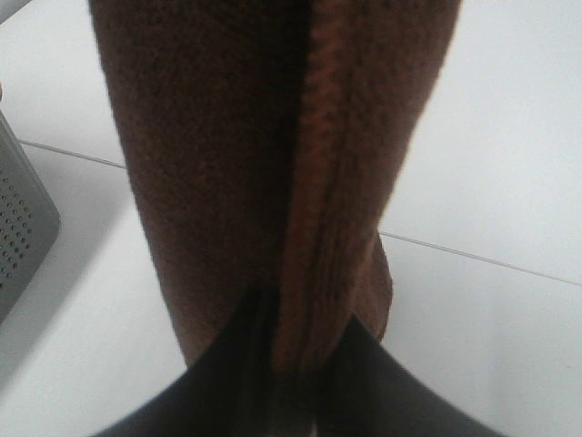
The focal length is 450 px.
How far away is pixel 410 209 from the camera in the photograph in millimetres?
463

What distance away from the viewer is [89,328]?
398mm

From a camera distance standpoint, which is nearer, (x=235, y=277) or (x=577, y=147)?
(x=235, y=277)

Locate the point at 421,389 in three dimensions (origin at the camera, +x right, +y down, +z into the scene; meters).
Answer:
(0.021, 0.030, 0.074)

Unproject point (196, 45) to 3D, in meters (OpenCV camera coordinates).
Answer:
(-0.019, -0.031, 0.091)

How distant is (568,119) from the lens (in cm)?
53.5

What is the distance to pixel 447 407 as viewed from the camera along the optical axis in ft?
0.23

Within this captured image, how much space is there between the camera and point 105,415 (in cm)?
35.5

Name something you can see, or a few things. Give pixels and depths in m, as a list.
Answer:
- grey basket (18, 228): 0.393 m
- towel (255, 163): 0.103 m

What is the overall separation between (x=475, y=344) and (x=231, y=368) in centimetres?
36.3

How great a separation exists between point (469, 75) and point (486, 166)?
159mm

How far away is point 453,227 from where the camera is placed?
1.472 feet

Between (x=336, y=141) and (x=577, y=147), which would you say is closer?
(x=336, y=141)

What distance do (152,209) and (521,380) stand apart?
361mm

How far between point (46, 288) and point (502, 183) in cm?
46.0

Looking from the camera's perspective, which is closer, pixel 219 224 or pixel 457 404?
pixel 219 224

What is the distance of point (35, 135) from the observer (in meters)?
0.55

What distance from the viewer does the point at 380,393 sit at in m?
0.07
